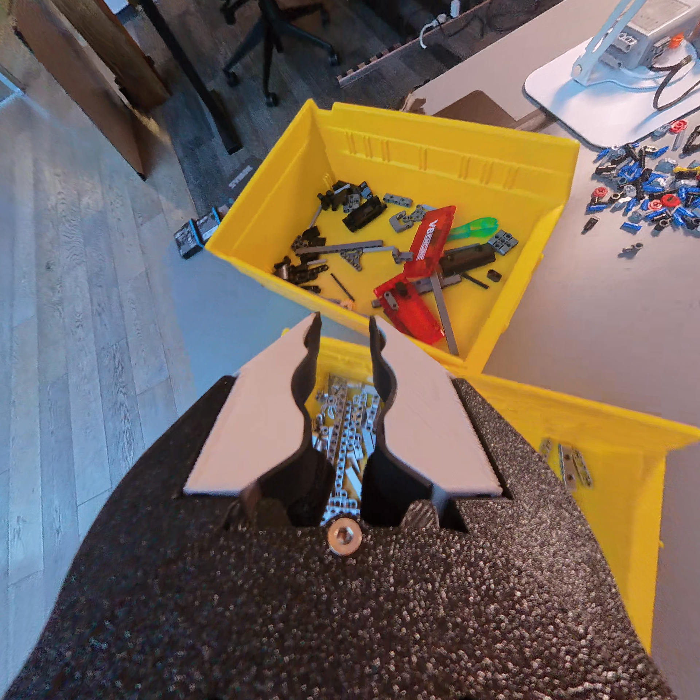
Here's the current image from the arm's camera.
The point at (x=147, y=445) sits 113.1 cm from the camera.
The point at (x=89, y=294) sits 146.7 cm from the camera.
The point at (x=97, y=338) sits 136.4 cm from the camera.
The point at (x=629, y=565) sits 19.4 cm from the camera.
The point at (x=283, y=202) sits 35.8 cm from the camera.
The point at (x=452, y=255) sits 33.4 cm from the camera.
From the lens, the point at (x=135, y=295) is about 138.3 cm away.
